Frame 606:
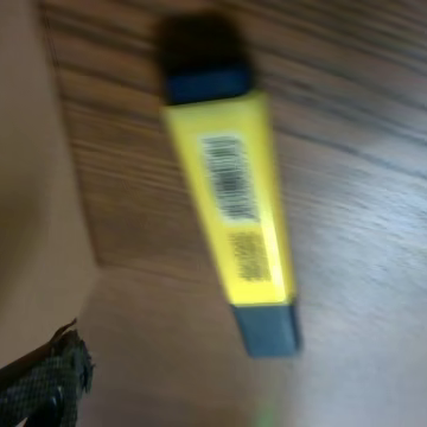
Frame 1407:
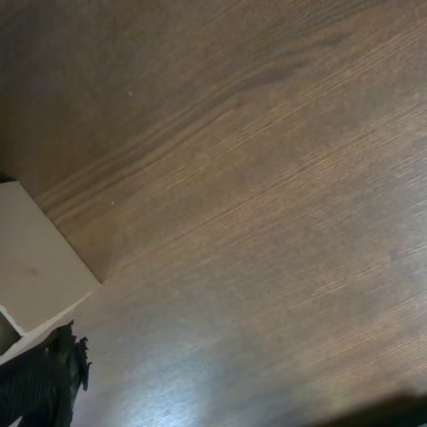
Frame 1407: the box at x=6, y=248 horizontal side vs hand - Left.
